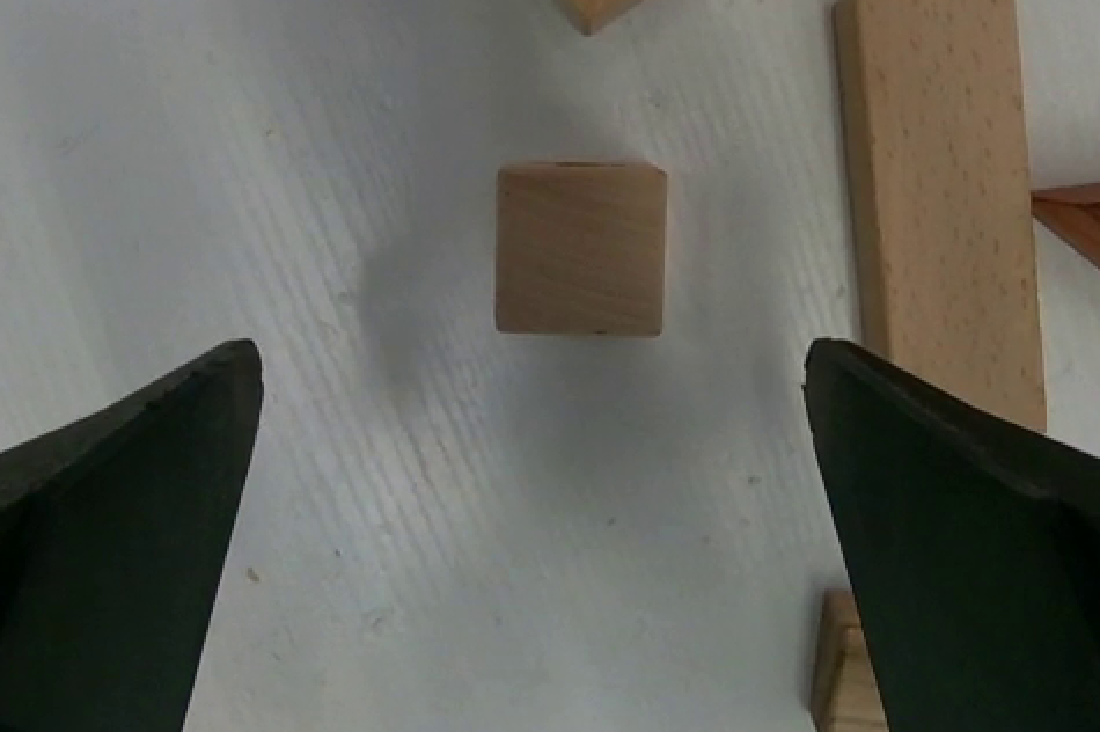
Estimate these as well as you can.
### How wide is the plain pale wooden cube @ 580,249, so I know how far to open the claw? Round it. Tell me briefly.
The real-world width of the plain pale wooden cube @ 580,249 is close to 0.03m.

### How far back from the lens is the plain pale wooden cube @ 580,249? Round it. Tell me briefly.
Seen from the camera, the plain pale wooden cube @ 580,249 lies at a depth of 0.16m.

